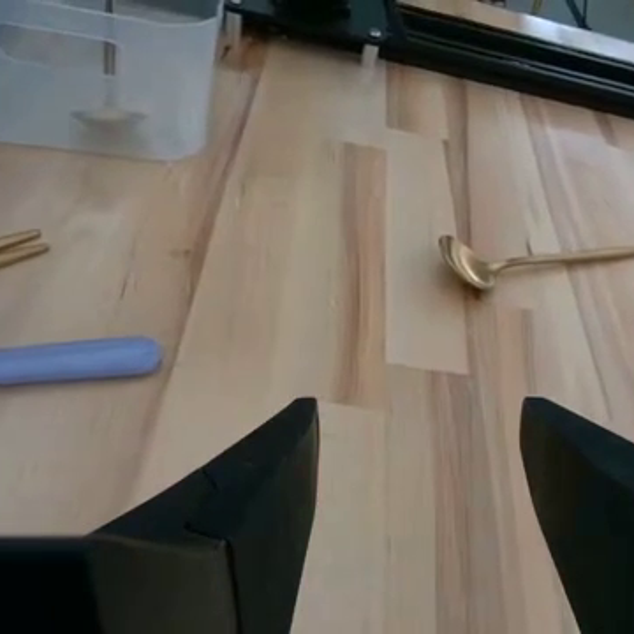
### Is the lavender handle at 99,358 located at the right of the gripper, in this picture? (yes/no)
No

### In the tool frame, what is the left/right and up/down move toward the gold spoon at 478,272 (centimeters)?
Right: 4.5 cm, down: 2.8 cm

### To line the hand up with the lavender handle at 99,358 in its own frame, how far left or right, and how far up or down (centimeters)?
Left: 12.2 cm, down: 3.9 cm

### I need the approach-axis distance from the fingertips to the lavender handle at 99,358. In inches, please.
4.4 in

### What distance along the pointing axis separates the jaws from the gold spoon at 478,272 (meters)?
0.201 m

